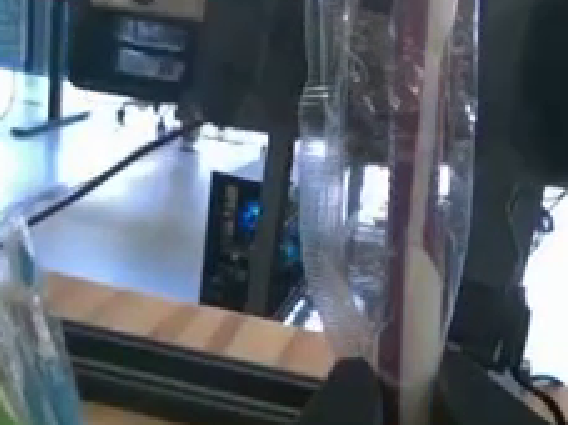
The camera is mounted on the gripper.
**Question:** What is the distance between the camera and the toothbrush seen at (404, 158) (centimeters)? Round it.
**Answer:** 11 cm

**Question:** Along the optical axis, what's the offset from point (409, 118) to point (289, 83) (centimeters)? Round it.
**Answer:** 9 cm

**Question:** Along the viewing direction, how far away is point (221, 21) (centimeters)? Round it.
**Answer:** 21 cm

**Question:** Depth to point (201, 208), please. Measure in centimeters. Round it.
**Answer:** 347 cm

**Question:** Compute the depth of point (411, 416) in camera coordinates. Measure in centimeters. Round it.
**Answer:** 10 cm

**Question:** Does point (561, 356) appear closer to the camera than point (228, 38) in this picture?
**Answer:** nope

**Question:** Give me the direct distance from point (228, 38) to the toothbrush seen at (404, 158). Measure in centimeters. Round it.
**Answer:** 11 cm

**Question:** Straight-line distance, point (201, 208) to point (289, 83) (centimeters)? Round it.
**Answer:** 329 cm

